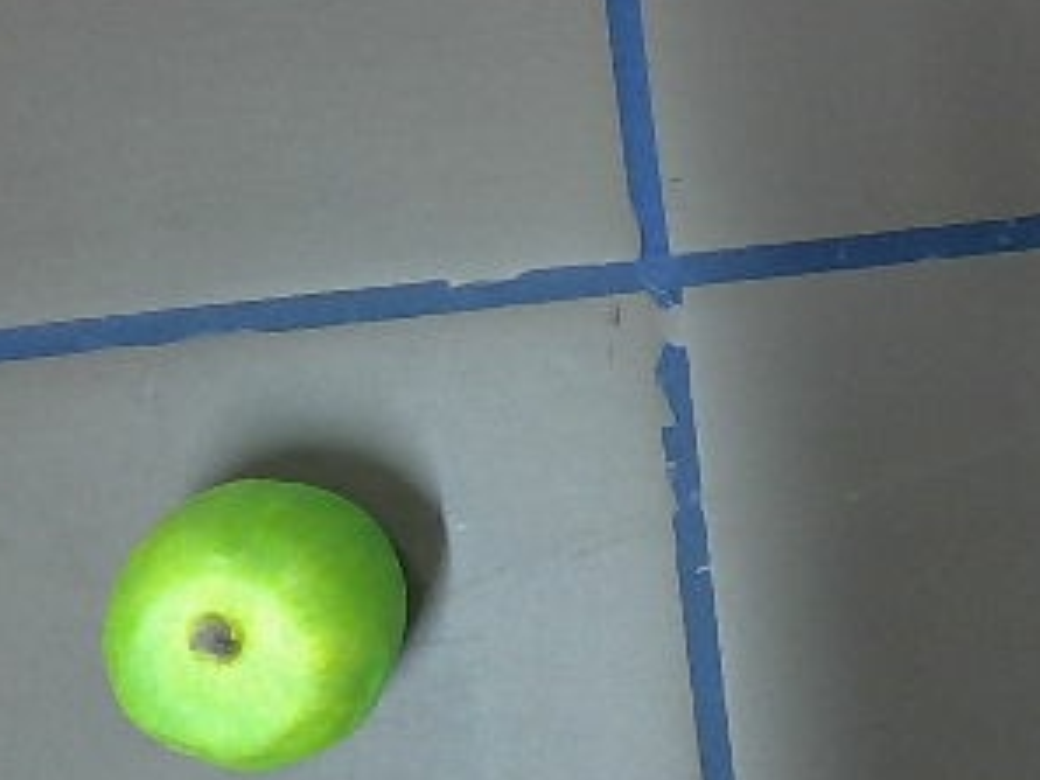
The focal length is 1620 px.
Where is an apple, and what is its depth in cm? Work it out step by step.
Pixel: (250, 638)
Edges: (195, 754), (317, 487)
Size in the image = sqrt((317 - 195)^2 + (754 - 487)^2) = 294 px
Physical size: about 7.7 cm
Depth = focal length * physical size / size in the image = 1620 * 7.7 / 294 = 42.4 cm
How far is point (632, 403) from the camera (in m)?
0.489
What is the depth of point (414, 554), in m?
0.493
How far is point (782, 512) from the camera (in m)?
0.492
